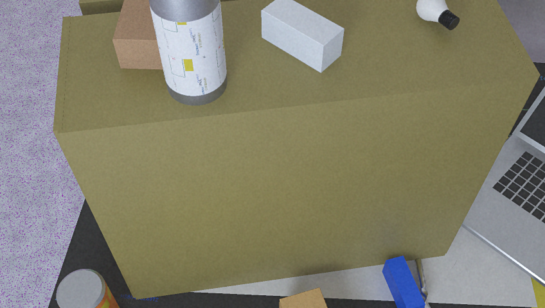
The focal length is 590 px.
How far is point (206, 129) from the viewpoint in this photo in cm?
60.8

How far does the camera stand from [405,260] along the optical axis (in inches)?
35.81

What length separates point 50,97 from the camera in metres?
2.089

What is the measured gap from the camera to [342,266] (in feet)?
3.060

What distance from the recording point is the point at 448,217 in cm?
85.2

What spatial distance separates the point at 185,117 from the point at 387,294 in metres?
0.496

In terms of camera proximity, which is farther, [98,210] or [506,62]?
[98,210]

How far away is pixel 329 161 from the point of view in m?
0.689

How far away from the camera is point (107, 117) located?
59.0 cm

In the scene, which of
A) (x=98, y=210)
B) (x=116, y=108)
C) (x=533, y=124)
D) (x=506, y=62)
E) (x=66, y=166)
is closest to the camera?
(x=116, y=108)

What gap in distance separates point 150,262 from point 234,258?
12.0cm

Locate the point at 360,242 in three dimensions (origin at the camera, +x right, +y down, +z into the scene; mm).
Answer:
(131, 131, 873)

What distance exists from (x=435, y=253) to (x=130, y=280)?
48.0 centimetres

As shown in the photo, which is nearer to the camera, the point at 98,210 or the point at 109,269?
the point at 98,210

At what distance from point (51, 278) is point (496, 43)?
1.435 metres

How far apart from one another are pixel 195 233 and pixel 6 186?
4.323 feet

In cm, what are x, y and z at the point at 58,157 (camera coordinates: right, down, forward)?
(-70.5, 1.2, 193.2)

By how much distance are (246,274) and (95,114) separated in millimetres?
406

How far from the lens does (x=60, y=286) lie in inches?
31.39

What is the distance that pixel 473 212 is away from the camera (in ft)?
3.259

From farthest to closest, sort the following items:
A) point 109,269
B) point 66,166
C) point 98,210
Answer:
point 66,166
point 109,269
point 98,210

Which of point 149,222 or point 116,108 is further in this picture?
point 149,222

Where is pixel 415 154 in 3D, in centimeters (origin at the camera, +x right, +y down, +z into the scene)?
(17.2, 0.1, 70.6)
